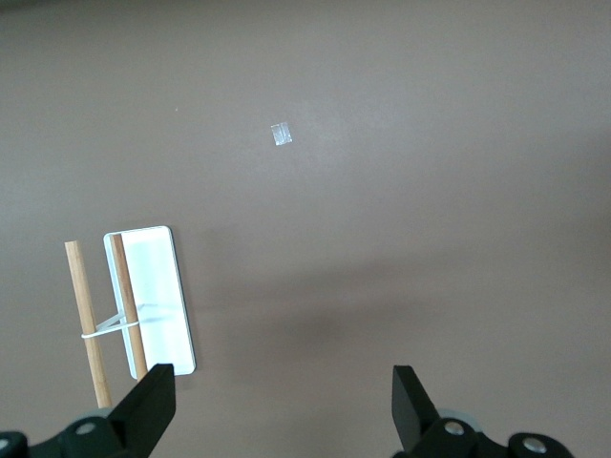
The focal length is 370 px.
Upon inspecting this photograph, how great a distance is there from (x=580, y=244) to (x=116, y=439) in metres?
0.623

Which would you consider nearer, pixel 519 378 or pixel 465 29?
pixel 465 29

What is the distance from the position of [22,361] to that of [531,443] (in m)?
0.750

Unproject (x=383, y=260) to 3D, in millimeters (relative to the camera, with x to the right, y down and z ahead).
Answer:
(111, 40, 551)

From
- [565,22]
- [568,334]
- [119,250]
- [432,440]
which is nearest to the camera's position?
[432,440]

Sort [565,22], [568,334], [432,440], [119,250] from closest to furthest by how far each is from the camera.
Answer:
[432,440] → [119,250] → [565,22] → [568,334]

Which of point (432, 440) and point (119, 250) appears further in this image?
point (119, 250)

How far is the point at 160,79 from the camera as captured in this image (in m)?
0.540

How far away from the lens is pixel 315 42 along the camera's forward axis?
52.2 centimetres

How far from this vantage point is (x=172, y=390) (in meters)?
0.149

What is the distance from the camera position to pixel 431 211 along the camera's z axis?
0.539 m

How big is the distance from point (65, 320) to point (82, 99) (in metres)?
0.348

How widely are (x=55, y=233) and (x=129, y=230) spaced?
12.1 cm

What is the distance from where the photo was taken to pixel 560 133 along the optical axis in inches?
20.31

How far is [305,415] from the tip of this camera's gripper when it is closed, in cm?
48.0

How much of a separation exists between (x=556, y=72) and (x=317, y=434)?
0.641m

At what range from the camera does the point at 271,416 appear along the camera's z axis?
1.935 feet

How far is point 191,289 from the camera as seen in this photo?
57.3cm

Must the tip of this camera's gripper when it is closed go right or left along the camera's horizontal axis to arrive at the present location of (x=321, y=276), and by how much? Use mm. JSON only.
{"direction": "right", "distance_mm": 29}

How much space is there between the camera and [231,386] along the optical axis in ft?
1.929

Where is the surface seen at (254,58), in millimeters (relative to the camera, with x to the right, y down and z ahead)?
(-78, -251, 529)

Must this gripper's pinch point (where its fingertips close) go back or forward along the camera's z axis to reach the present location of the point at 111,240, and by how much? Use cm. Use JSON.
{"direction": "forward", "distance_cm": 30.4}

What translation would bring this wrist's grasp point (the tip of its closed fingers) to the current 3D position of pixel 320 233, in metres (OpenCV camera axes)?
(0.028, -0.062, 0.388)

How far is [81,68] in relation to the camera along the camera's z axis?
1.790 ft

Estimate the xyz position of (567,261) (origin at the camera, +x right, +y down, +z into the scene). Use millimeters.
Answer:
(378, 42, 535)

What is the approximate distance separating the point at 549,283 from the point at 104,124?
704mm

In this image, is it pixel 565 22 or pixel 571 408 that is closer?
pixel 565 22
